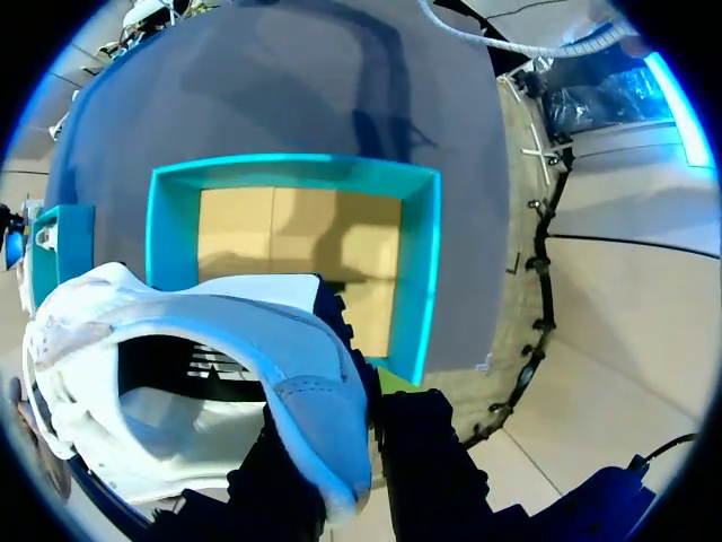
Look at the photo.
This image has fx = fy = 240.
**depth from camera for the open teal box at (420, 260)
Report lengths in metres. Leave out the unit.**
0.300

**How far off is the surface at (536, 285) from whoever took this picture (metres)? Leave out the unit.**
1.343

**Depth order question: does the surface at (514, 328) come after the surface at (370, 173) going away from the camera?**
yes

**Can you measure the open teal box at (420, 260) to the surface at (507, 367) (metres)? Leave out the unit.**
1.650

